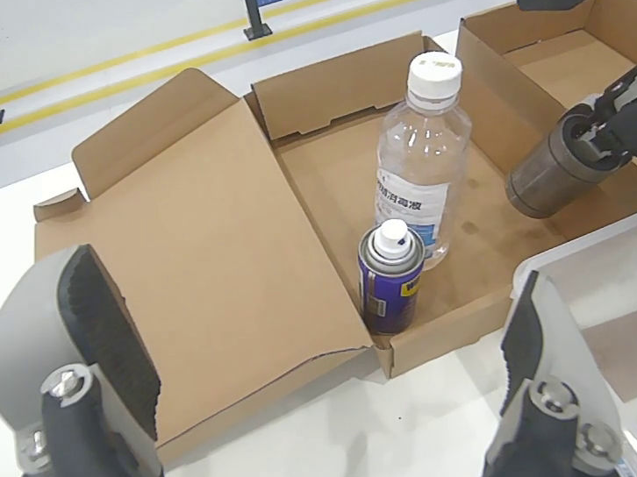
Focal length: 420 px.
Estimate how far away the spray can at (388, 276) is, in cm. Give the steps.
True size ≈ 3.9 cm
Opposite edges: (360, 276), (419, 276)
Size in the image = 419 - 360 = 59 px
Distance from the camera = focal length * true size / size in the image = 420 * 3.9 / 59 = 27.8 cm
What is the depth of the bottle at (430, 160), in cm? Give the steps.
True size ≈ 5.8 cm
Opposite edges: (379, 153), (465, 165)
Size in the image = sqrt((465 - 379)^2 + (165 - 153)^2) = 87 px
Distance from the camera = focal length * true size / size in the image = 420 * 5.8 / 87 = 28.0 cm
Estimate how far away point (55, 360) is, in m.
0.090
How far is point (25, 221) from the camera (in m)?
0.468
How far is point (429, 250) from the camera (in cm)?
34.0
